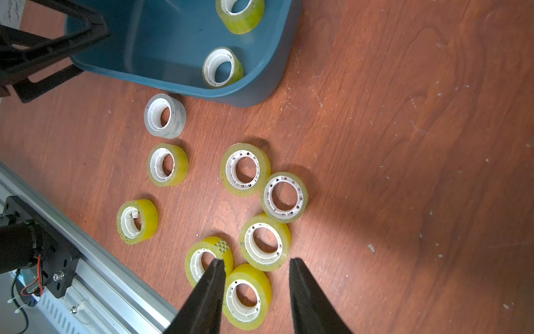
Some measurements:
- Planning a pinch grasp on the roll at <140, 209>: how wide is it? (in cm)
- about 5.1 cm
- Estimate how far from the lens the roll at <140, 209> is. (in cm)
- about 21.8 cm
